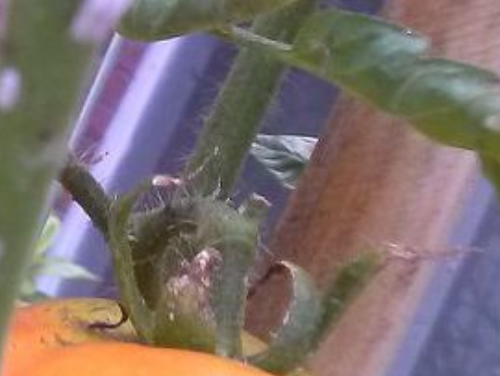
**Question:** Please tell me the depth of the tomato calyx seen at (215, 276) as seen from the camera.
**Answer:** Close to 0.294 m.

